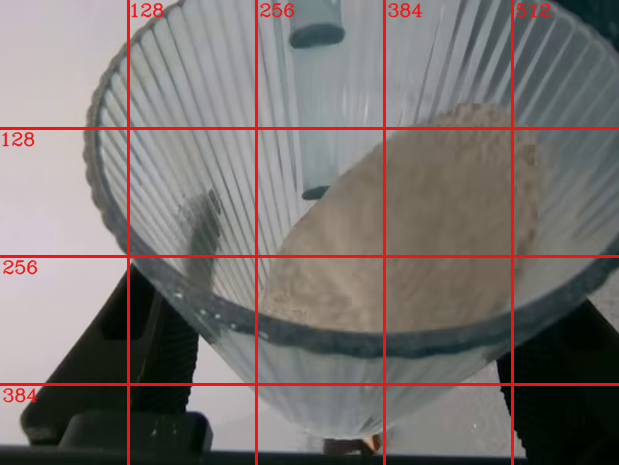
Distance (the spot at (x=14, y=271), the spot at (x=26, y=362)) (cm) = 14.8
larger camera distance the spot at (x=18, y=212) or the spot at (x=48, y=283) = spot at (x=48, y=283)
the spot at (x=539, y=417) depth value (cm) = 8.2
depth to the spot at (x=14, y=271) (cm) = 39.4
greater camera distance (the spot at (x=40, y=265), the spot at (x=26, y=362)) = spot at (x=26, y=362)
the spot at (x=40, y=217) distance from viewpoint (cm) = 36.5
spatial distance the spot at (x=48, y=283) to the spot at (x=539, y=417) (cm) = 45.2
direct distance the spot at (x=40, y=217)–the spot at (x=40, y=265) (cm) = 5.9
